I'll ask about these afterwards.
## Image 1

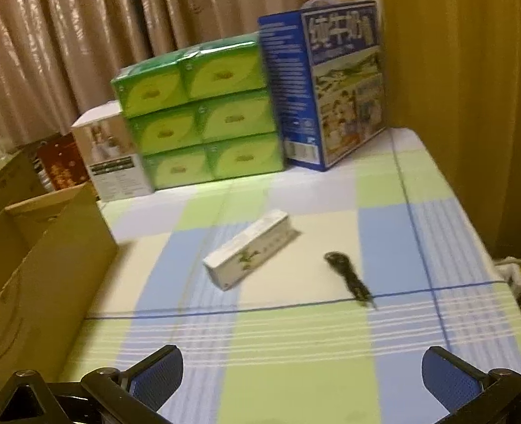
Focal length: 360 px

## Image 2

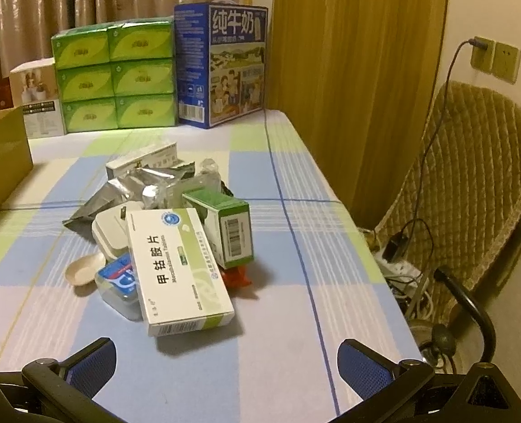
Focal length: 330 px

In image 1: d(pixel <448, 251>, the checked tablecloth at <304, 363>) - 23 centimeters
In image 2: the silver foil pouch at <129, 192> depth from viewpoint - 42 centimeters
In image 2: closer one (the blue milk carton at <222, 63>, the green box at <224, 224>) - The green box
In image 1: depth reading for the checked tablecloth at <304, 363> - 33 centimeters
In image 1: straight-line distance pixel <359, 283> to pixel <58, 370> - 39 centimeters
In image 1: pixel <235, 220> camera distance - 57 centimeters
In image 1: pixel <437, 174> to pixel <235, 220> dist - 34 centimeters
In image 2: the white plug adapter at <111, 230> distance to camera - 34 centimeters
